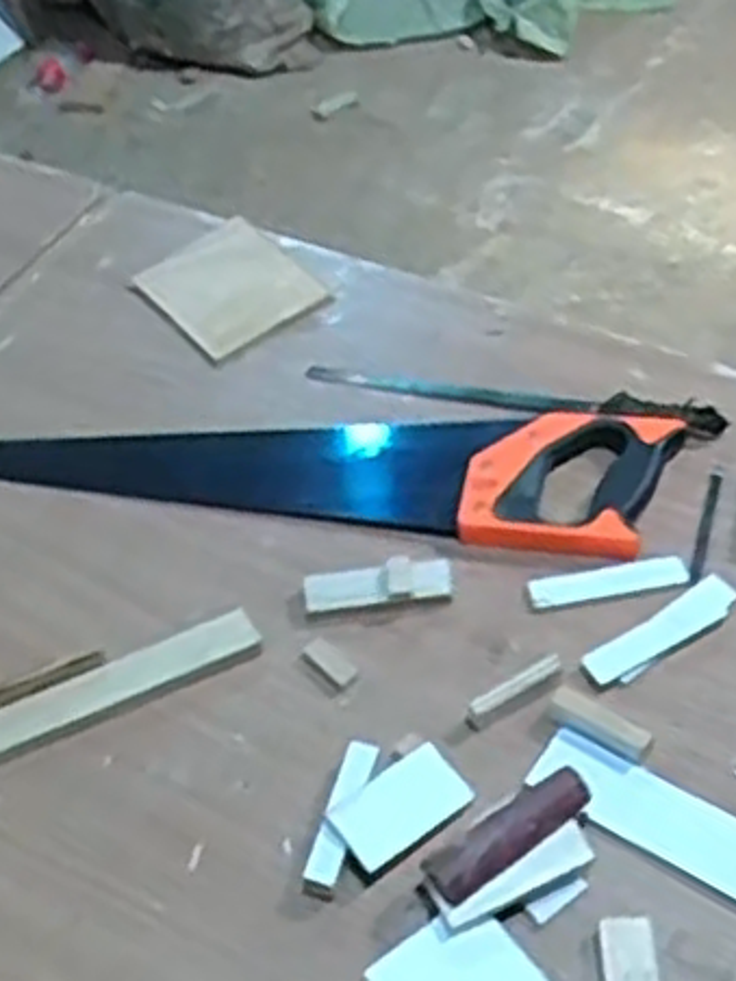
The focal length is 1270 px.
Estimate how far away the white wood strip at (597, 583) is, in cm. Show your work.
Edges: (528, 596), (688, 568)
Physical size ≈ 10.6 cm
Size in the image = √((688 − 528)² + (596 − 568)²) = 162 px
Depth = focal length × physical size / size in the image = 1270 × 10.6 / 162 = 83.1 cm
